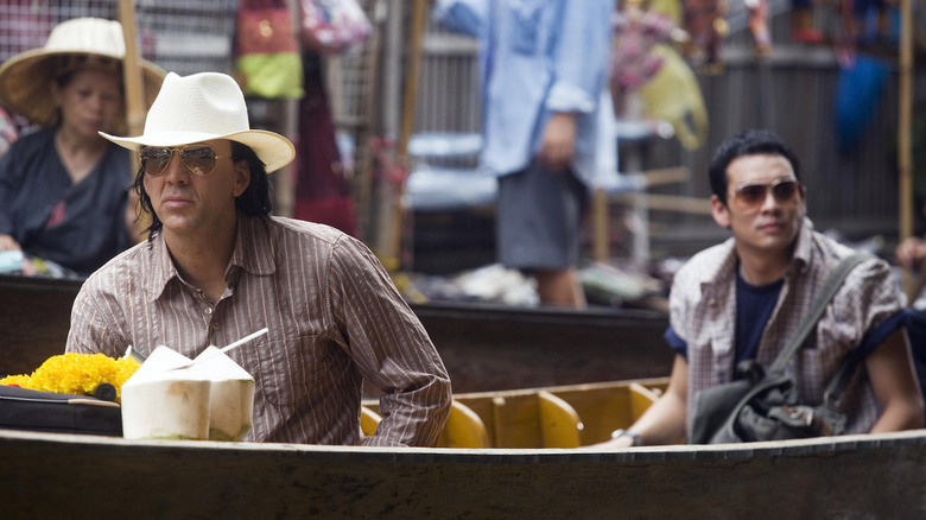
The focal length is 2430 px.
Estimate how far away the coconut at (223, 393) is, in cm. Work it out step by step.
Edge pixels: (212, 345), (238, 442)
Actual size: about 19.8 cm
Apparent size = sqrt((238 - 212)^2 + (442 - 345)^2) = 100 px
Distance = focal length * actual size / apparent size = 2430 * 19.8 / 100 = 481.1 cm
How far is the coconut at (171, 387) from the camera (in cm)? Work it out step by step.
Edge pixels: (164, 345), (164, 439)
Actual size: about 18.1 cm
Apparent size = 439 - 345 = 94 px
Distance = focal length * actual size / apparent size = 2430 * 18.1 / 94 = 467.9 cm
